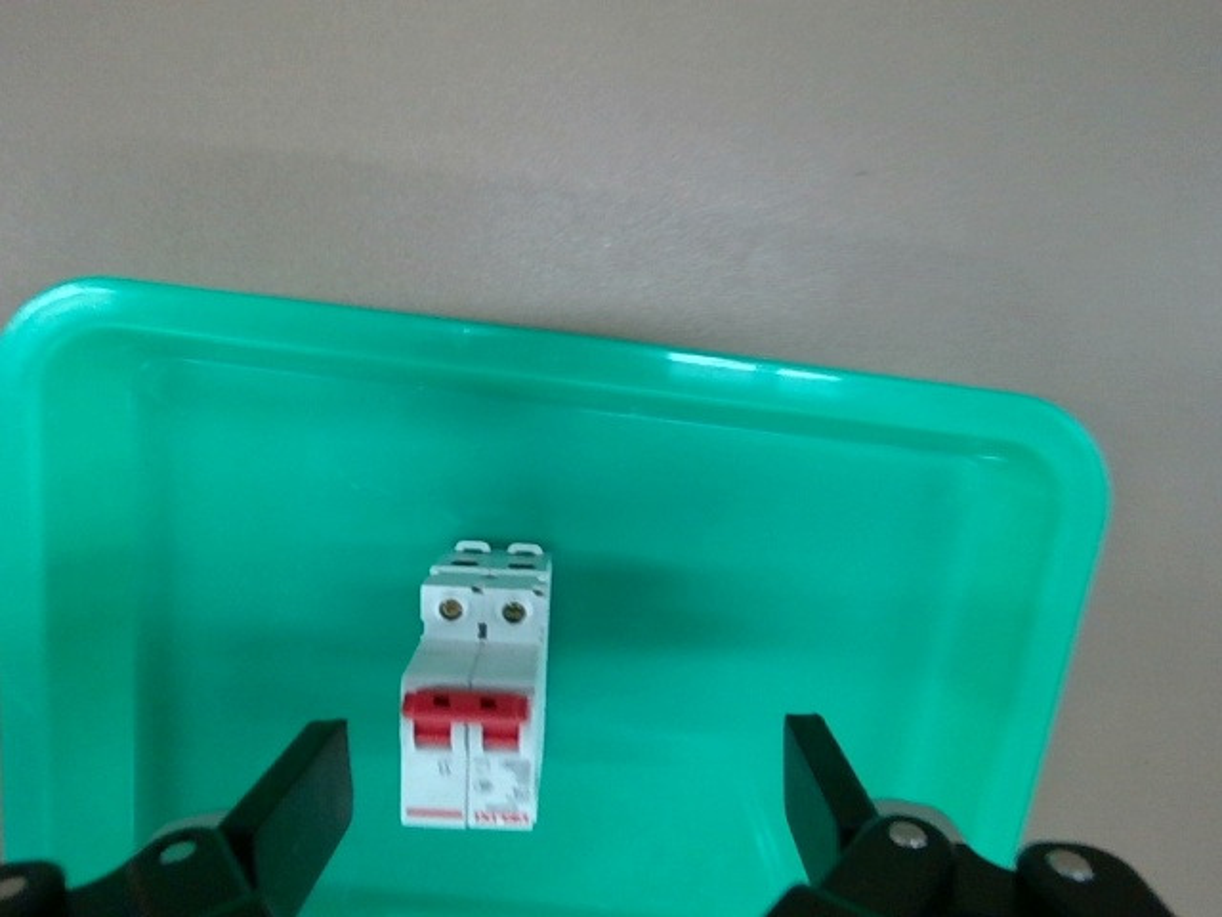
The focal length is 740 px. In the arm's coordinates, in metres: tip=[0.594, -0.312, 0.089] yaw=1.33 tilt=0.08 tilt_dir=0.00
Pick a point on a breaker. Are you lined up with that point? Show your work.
Breaker: at (478, 711)
Where the gripper would land: (576, 588)
Gap right in the image ~ -0.022 m
Gap up in the image ~ -0.005 m
Image right, in the arm's axes = (cos(yaw), sin(yaw)) = (cos(1.33), sin(1.33)) = (0.238, 0.971)
Image up, in the arm's axes = (-sin(yaw), cos(yaw)) = (-0.971, 0.238)
Move = gap right * image right + gap up * image up = -0.022 * (0.238, 0.971) + (-0.005) * (-0.971, 0.238) = (0.000, -0.023) m
Target = tip + move = (0.594, -0.312) + (0.000, -0.023) = (0.594, -0.335) m
Length of the move = sqrt(0.000**2 + (-0.023)**2) = 0.023 m
Lined up (within 0.02 m)? 0.023 >= 0.02, so no
